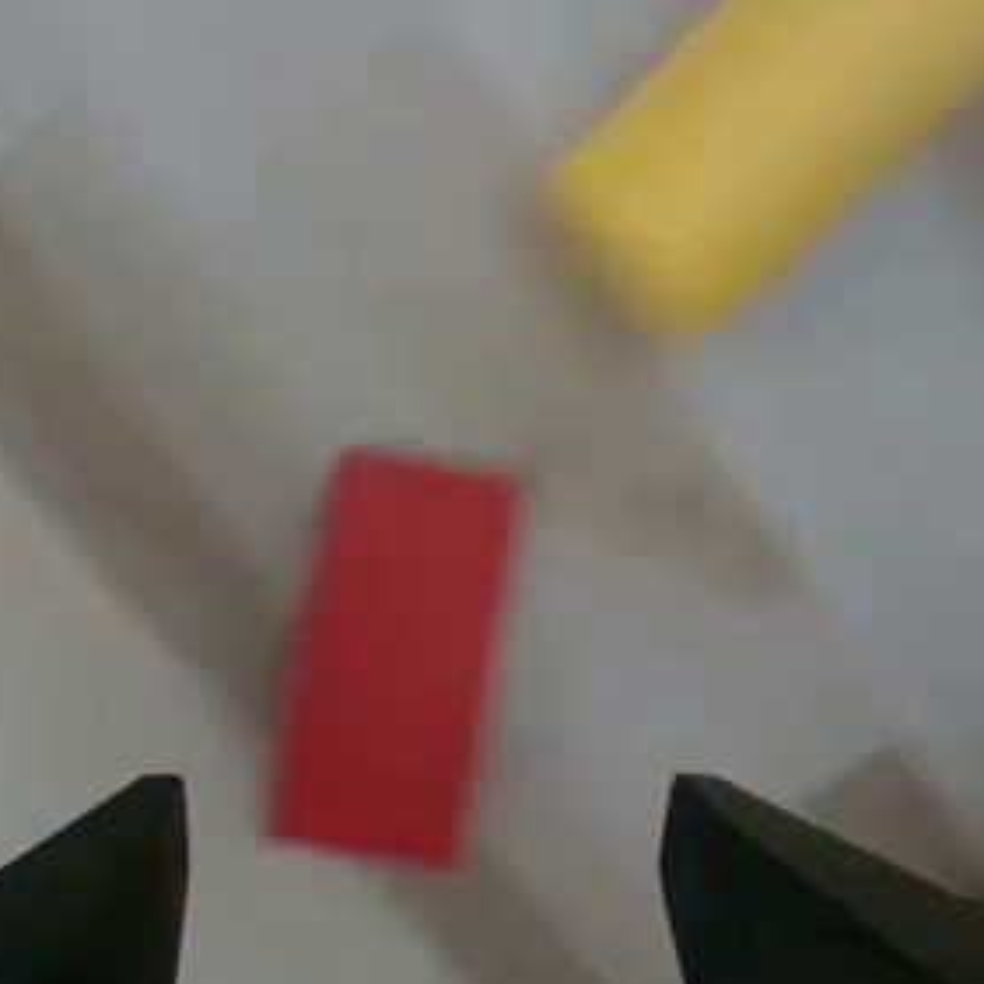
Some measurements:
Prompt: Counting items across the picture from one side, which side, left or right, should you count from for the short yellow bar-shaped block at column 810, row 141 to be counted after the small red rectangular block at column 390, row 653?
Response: left

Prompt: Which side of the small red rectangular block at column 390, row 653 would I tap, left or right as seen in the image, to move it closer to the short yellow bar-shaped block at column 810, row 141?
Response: left

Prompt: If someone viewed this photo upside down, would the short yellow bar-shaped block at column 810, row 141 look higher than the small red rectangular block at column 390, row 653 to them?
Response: no

